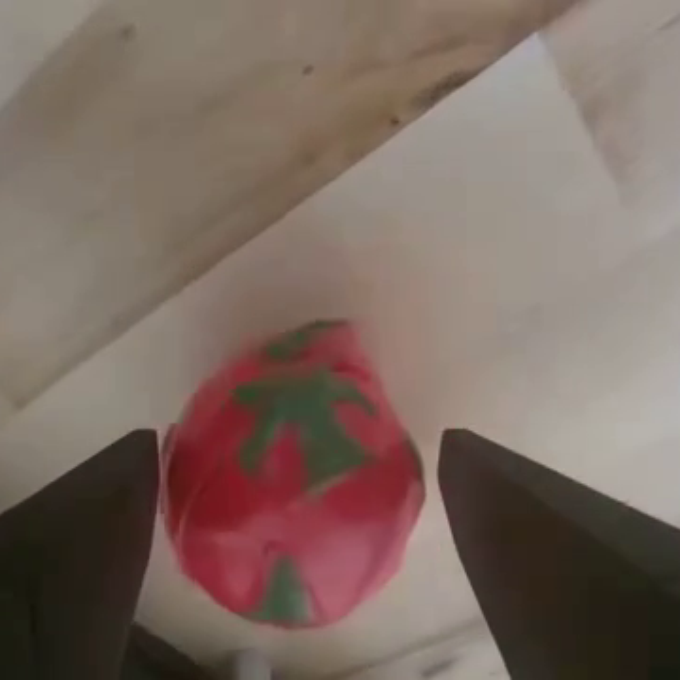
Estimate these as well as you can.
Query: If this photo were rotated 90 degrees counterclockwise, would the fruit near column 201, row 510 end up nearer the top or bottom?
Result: bottom
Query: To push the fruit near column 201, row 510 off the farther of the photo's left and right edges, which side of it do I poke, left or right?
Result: left
